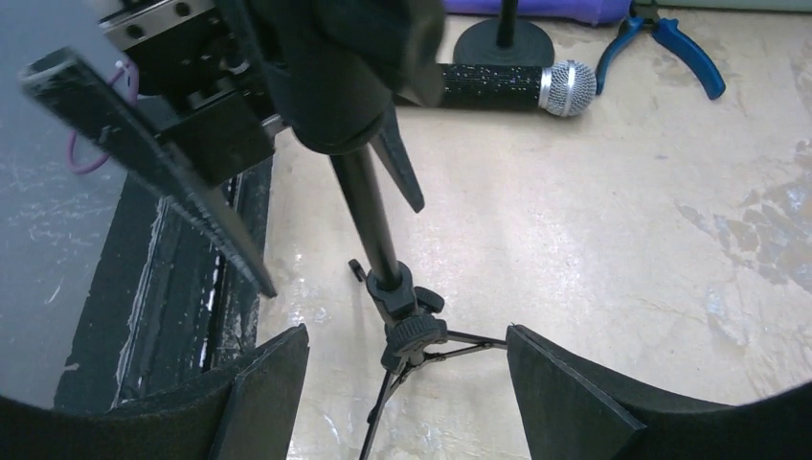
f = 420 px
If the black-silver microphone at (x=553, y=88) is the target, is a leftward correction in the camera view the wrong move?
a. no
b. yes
b. yes
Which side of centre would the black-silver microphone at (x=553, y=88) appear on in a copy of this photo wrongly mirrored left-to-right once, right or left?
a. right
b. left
b. left
